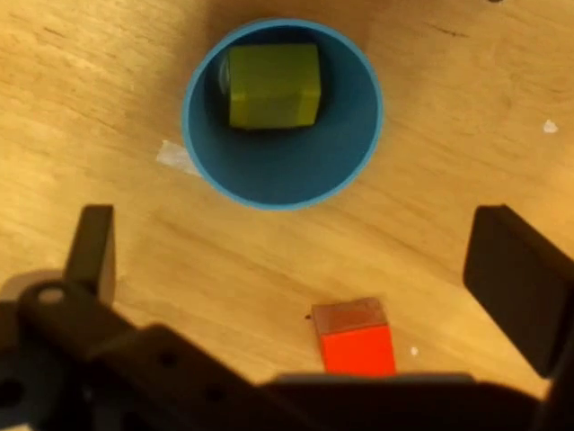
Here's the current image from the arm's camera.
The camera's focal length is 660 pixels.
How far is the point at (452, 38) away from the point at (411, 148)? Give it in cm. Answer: 6 cm
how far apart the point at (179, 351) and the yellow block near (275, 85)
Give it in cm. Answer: 23 cm
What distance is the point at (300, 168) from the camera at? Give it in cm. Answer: 32 cm
